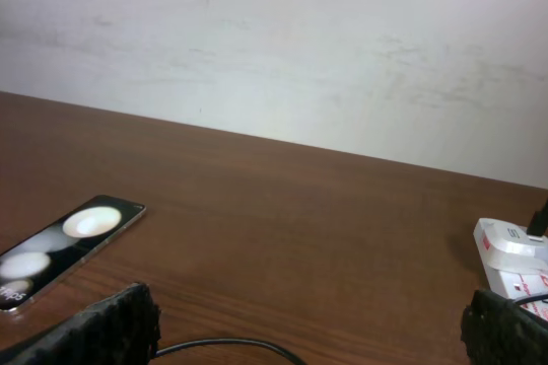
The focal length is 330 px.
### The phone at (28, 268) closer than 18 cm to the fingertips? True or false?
false

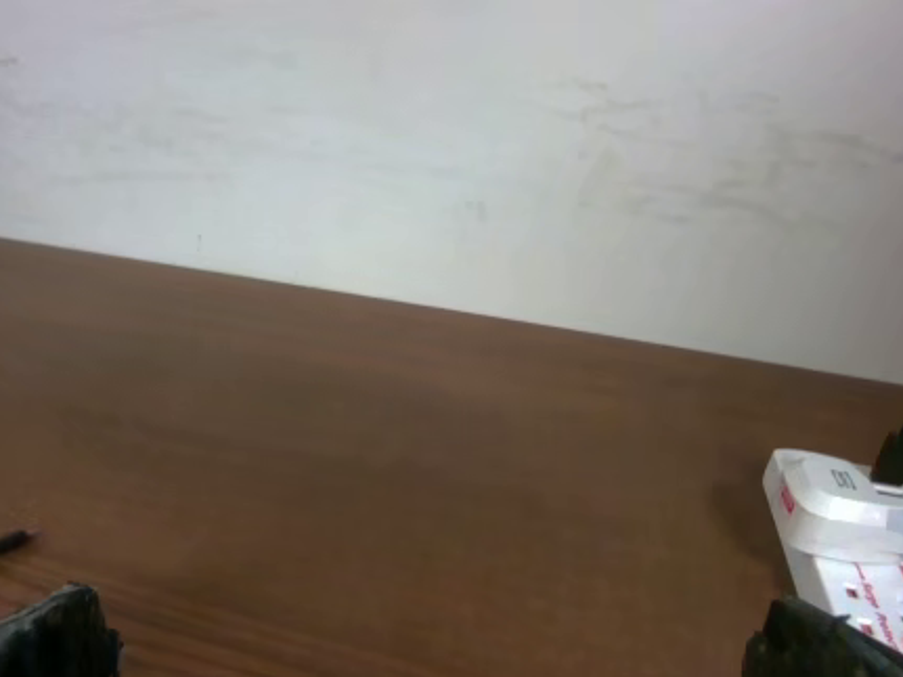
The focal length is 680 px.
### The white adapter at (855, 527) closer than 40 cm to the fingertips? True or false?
true

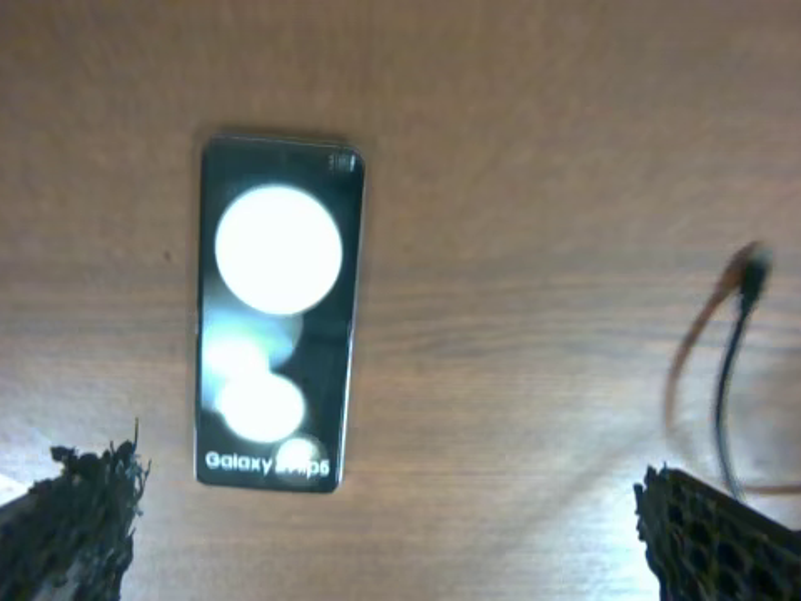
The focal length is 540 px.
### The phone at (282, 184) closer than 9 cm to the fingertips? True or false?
false

